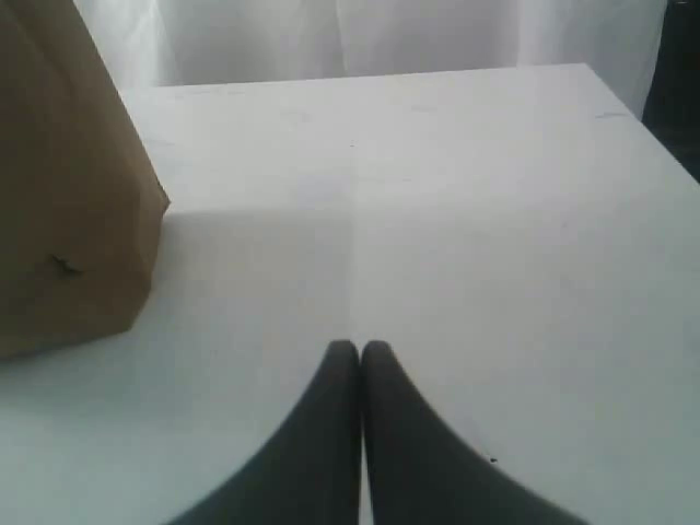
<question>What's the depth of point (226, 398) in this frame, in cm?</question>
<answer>I'd say 30.6cm.</answer>
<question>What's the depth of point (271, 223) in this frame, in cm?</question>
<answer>I'd say 44.8cm.</answer>
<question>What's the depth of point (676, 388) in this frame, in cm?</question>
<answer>I'd say 29.6cm.</answer>
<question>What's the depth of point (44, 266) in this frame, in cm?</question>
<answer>I'd say 32.2cm.</answer>
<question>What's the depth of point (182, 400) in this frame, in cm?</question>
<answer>I'd say 30.6cm.</answer>
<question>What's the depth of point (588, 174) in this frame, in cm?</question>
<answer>I'd say 48.0cm.</answer>
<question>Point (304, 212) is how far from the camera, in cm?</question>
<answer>Looks like 45.8cm.</answer>
